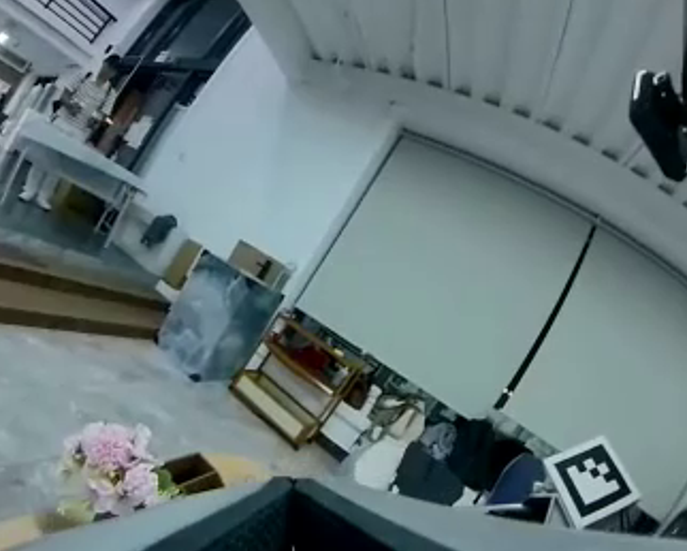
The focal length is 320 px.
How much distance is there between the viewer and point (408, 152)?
2.860m

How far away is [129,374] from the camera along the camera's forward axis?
1.506 metres

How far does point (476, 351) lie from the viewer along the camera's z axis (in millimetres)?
2325

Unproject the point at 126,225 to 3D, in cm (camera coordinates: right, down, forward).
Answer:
(-224.9, -59.2, 293.3)

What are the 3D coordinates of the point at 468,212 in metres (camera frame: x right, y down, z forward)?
(1.011, -0.517, 2.595)

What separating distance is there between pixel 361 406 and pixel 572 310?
68.66 inches

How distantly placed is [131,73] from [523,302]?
6.602m

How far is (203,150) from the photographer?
324.3 centimetres

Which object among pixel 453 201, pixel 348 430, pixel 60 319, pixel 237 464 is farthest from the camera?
pixel 453 201

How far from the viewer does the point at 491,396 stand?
2219mm

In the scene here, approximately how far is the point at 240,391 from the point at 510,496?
79.12 inches

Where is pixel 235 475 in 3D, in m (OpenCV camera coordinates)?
(-0.253, 0.486, 0.659)

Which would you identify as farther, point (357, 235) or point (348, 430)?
point (357, 235)

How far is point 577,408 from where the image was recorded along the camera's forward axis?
6.720 ft

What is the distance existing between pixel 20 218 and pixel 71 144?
2.418 feet

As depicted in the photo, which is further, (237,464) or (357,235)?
(357,235)

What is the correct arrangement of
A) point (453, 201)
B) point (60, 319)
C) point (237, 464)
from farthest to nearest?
point (453, 201) > point (60, 319) > point (237, 464)

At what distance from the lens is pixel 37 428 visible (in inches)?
30.35

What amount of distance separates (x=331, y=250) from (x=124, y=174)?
2008 millimetres

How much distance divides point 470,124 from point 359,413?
239.0 centimetres

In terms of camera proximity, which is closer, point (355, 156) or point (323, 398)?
point (323, 398)

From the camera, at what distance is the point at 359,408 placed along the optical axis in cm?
219.4

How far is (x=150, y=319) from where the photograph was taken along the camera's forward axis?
2197 millimetres
